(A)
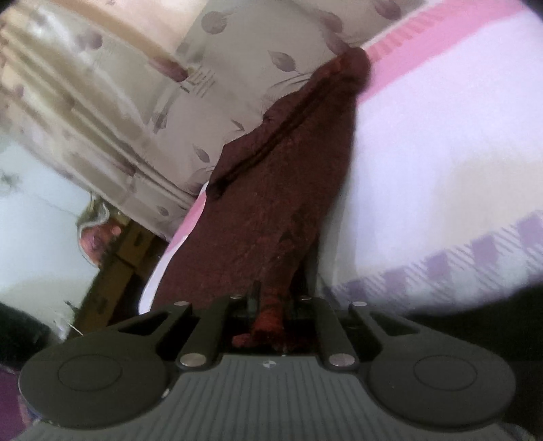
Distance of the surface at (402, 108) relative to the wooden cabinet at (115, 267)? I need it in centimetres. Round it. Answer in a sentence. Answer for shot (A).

The distance is about 144 centimetres.

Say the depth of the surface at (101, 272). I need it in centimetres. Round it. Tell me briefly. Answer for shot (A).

114 centimetres.

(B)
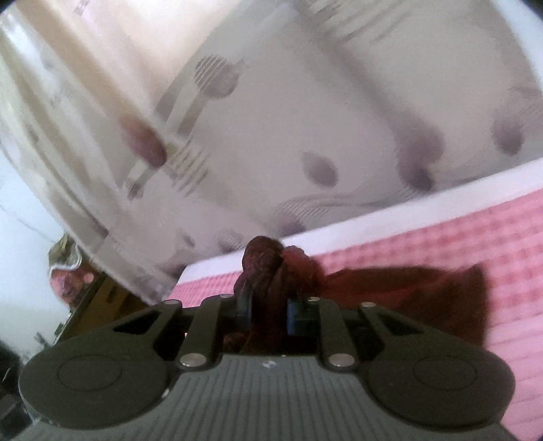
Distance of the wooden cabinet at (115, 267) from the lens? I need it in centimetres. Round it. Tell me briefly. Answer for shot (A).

Around 119 centimetres.

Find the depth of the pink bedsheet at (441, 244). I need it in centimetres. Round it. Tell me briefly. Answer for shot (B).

26 centimetres or so.

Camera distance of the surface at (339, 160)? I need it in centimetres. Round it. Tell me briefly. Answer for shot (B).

Somewhere near 39 centimetres.

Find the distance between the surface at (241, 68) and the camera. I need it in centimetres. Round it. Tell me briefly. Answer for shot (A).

Close to 63 centimetres.

